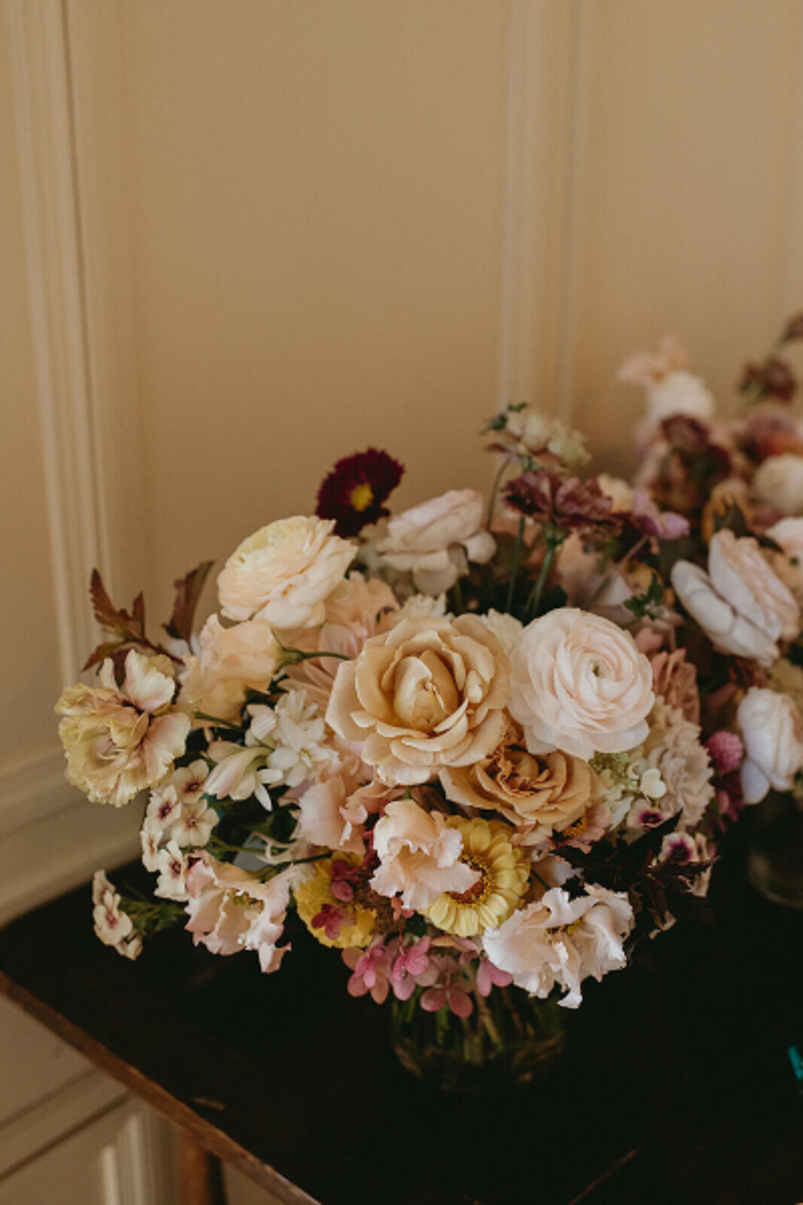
**What's the camera depth reading for the yellow flower seen at 490,882, in inches? Return JSON.**
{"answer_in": 31.7}

**Which object has the greater depth, the surface at 119,404 or the white rose seen at 581,685? Return JSON.**
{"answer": "surface at 119,404"}

**Report the depth value at the white fringed flower seen at 563,940. I need it in inches. Return JSON.**
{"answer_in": 31.3}

**Please report the distance between the lens and the cream rose seen at 422,697. I need it in inches. Return JSON.**
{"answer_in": 30.4}

**What's the camera's distance to the glass vase seen at 480,1041, in inches? Return JSON.**
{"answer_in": 37.7}

